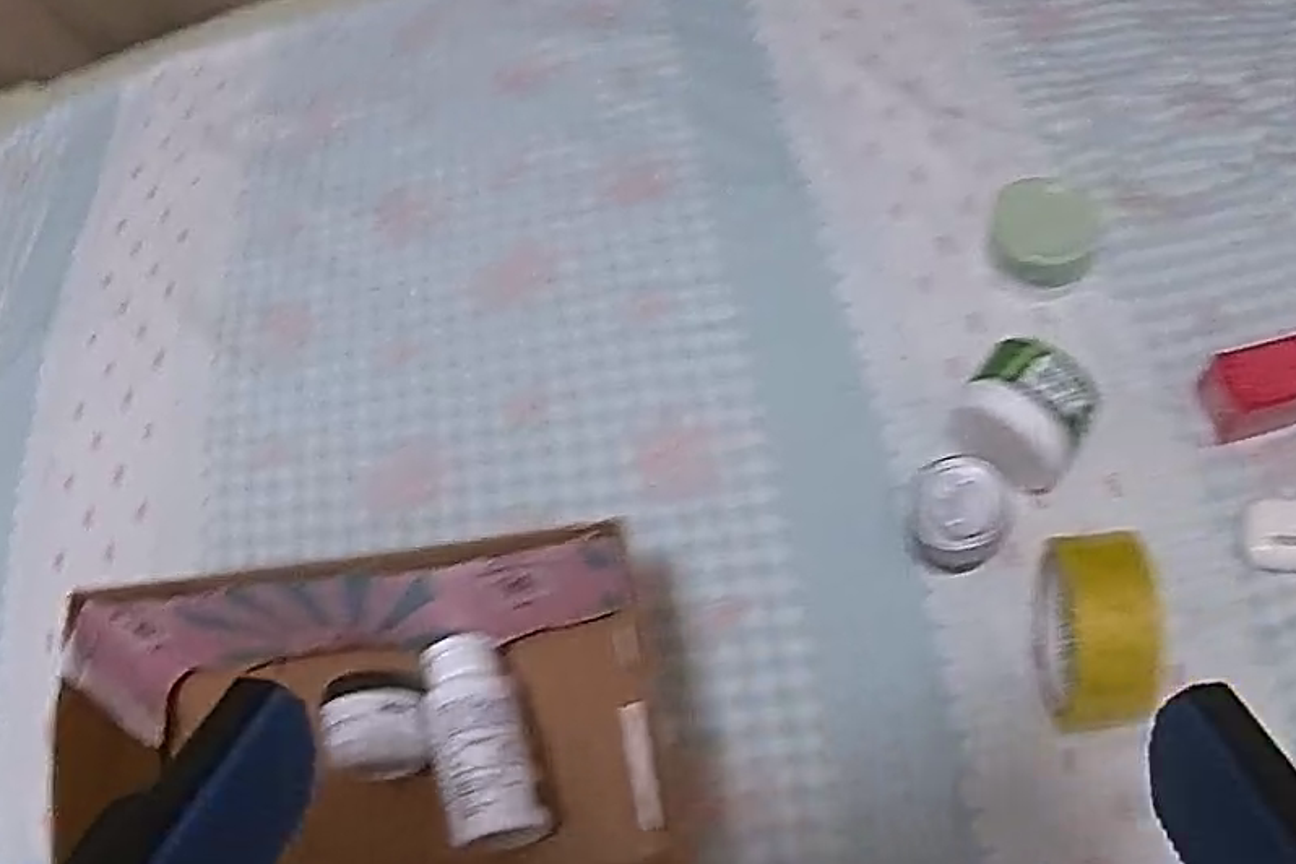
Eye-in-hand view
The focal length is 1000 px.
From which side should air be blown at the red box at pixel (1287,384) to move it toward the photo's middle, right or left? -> right
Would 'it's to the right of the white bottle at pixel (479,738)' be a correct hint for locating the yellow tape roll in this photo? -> yes
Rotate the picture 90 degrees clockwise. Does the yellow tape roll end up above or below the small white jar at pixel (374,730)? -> below
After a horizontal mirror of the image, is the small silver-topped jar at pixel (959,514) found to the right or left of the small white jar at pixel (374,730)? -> left
